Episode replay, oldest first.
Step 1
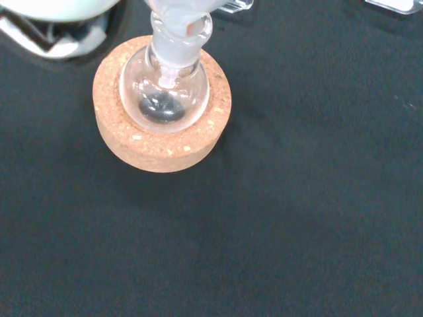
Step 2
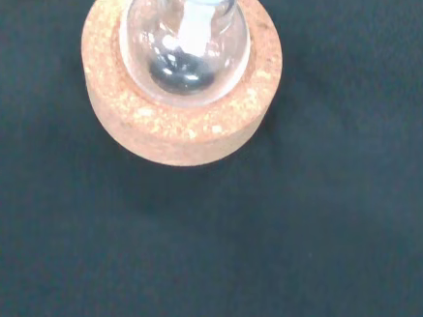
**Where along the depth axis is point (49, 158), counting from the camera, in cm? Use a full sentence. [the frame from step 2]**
The z-distance from the camera to point (49, 158) is 24.2 centimetres.

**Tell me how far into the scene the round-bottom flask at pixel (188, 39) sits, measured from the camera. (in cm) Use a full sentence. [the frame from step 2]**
The distance from the camera to the round-bottom flask at pixel (188, 39) comes out to 21.1 centimetres.

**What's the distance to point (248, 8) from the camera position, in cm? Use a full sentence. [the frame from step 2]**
Relative to the camera, point (248, 8) sits at a depth of 24.4 centimetres.

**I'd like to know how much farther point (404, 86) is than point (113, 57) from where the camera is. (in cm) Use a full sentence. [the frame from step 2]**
Point (404, 86) is farther from the camera than point (113, 57) by 4.9 centimetres.

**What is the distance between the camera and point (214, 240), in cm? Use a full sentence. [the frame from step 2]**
As far as I can tell, point (214, 240) is 23.9 centimetres from the camera.

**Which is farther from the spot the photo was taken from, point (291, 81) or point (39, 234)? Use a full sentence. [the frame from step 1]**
Of point (291, 81) and point (39, 234), the camera is farther from point (291, 81).

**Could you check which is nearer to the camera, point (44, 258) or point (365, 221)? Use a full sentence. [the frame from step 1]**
Of point (365, 221) and point (44, 258), the one nearer the lens is point (44, 258).

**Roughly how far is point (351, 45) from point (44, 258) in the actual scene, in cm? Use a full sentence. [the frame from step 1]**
The distance of point (351, 45) from point (44, 258) is about 25.6 centimetres.

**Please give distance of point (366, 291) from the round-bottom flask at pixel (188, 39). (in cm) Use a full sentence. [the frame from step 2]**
The estimated distance from the round-bottom flask at pixel (188, 39) to point (366, 291) is 12.4 centimetres.

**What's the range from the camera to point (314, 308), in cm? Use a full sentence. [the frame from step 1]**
Point (314, 308) lies at roughly 23.4 centimetres from the camera.

